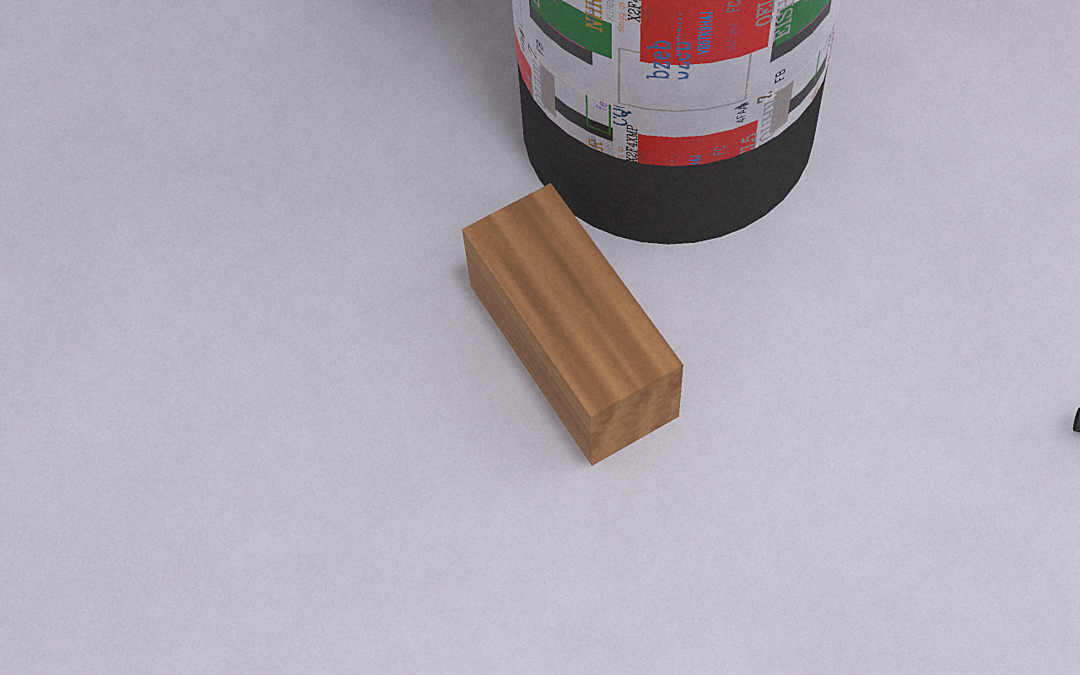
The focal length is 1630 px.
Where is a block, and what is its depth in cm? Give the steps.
Location: (573, 323)
Opposite edges: (499, 210), (649, 433)
Size in pixels = √((649 − 499)² + (433 − 210)²) = 269 px
Actual size ≈ 7.3 cm
Distance from the camera = focal length × actual size ÷ size in pixels = 1630 × 7.3 ÷ 269 = 44.2 cm
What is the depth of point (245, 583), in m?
0.428
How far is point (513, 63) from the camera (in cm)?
50.6
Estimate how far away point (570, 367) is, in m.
0.420
